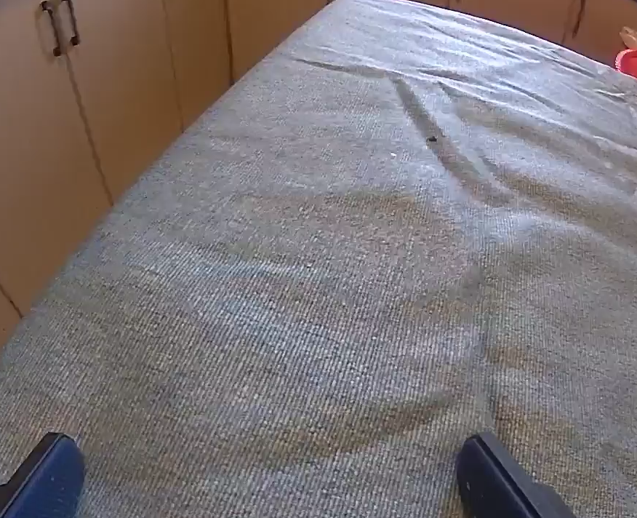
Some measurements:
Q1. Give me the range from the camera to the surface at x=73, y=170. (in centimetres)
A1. 91.7 centimetres

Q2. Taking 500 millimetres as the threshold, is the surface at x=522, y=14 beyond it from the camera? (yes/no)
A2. yes

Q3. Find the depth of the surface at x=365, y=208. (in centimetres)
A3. 17.1 centimetres

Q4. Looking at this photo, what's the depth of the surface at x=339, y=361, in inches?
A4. 5.0 inches

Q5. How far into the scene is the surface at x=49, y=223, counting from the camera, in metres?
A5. 0.880 metres

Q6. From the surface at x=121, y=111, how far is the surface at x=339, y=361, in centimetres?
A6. 111.9 centimetres

